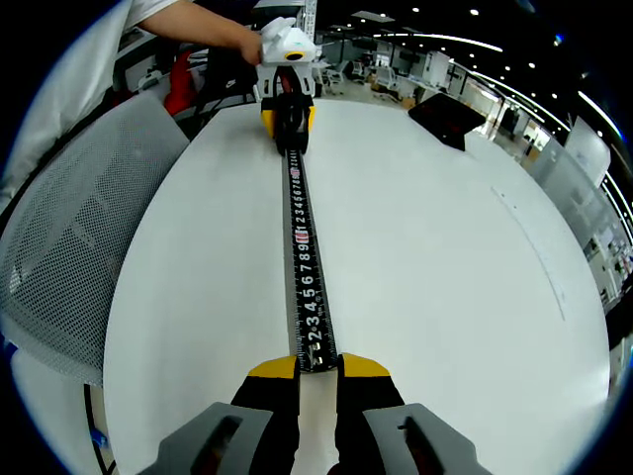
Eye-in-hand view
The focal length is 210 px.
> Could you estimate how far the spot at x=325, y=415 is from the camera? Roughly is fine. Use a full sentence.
In this image, the depth of the spot at x=325, y=415 is roughly 0.11 metres.
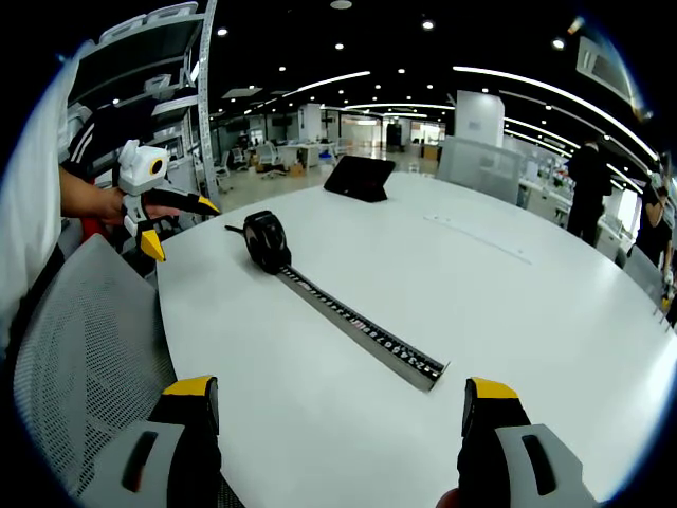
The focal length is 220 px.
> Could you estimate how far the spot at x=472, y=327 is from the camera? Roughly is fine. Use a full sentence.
In this image, the depth of the spot at x=472, y=327 is roughly 0.23 metres.
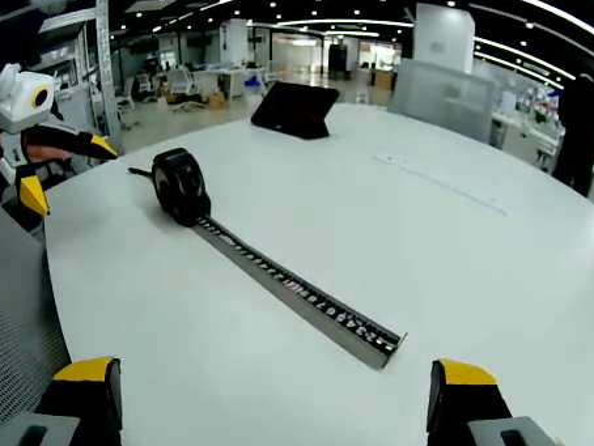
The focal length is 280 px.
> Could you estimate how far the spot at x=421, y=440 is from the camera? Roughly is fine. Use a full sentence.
In this image, the depth of the spot at x=421, y=440 is roughly 0.13 metres.
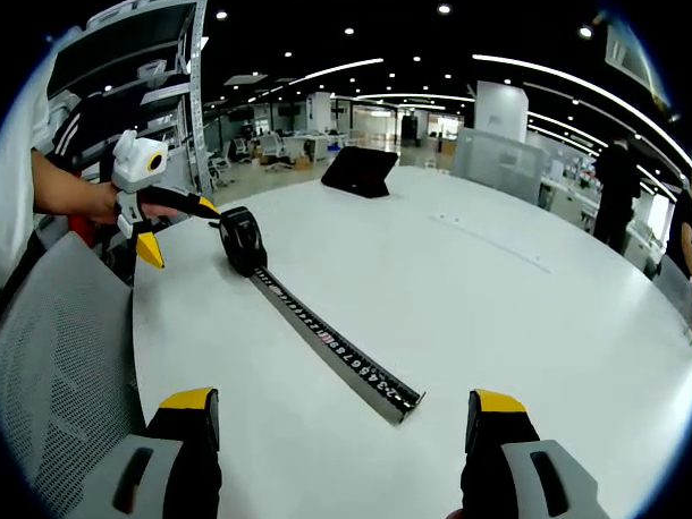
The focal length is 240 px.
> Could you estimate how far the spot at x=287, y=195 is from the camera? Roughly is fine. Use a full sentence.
In this image, the depth of the spot at x=287, y=195 is roughly 0.62 metres.
